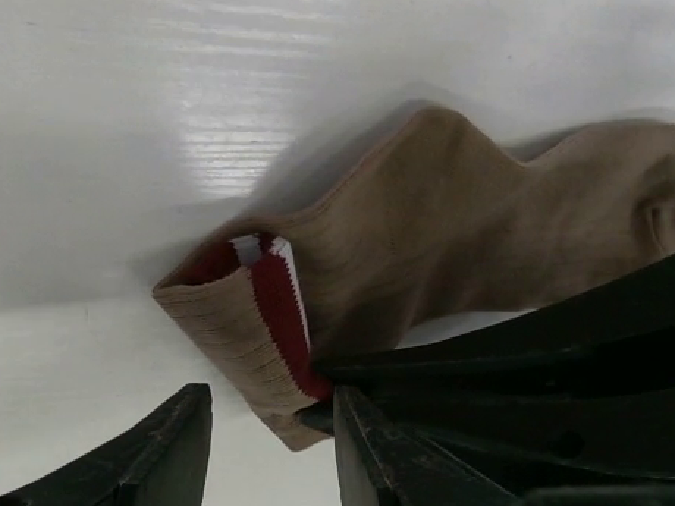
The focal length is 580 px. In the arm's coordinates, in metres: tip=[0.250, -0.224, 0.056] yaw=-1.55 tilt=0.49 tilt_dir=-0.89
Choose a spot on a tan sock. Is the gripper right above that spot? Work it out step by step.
Tan sock: at (440, 228)
Going straight down, the gripper lands at: (243, 350)
Offset right in the picture ≈ 0.079 m
Offset up in the picture ≈ 0.015 m
Picture right, in the arm's axes = (cos(yaw), sin(yaw)) = (cos(-1.55), sin(-1.55)) = (0.021, -1.000)
Picture up, in the arm's axes = (-sin(yaw), cos(yaw)) = (1.000, 0.021)
Move = offset right × picture right + offset up × picture up = 0.079 × (0.021, -1.000) + 0.015 × (1.000, 0.021) = (0.017, -0.079) m
New position = tip + move = (0.250, -0.224) + (0.017, -0.079) = (0.267, -0.303) m
Distance to move = √(0.017² + (-0.079)²) = 0.081 m
Lined up (within 0.02 m)? 0.081 ≥ 0.02, so no
